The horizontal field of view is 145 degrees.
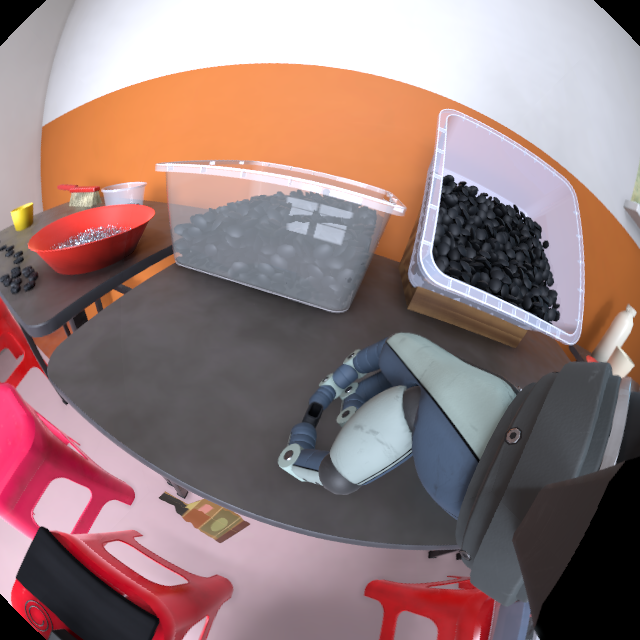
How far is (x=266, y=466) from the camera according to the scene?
138mm

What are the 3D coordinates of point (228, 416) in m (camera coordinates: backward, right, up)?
(-0.160, -0.064, -0.067)

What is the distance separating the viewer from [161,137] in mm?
492

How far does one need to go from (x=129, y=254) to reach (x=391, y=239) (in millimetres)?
526

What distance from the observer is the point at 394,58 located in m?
0.315

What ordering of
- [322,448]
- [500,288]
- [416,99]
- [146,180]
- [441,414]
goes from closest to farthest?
[441,414] → [322,448] → [500,288] → [416,99] → [146,180]

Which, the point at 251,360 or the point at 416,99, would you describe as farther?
the point at 416,99

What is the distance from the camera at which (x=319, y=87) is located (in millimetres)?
388

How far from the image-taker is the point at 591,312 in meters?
0.473

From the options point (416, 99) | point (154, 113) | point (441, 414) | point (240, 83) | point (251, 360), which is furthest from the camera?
point (154, 113)

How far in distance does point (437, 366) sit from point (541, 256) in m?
0.416

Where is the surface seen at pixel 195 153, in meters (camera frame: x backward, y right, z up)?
(-0.513, -0.329, 0.440)

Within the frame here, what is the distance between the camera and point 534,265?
11.64 inches

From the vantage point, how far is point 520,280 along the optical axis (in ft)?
0.905

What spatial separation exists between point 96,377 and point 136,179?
77.2 cm

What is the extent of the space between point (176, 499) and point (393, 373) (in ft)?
2.969

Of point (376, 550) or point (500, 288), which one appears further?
point (376, 550)

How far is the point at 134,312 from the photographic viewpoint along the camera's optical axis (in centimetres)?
21.5

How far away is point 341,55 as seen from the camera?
0.333 meters

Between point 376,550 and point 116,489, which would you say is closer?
point 116,489

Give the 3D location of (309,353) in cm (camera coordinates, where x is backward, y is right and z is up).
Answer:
(-23.3, -1.0, -3.1)

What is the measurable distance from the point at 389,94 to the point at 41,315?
69.1 cm

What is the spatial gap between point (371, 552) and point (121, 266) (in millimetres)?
1013
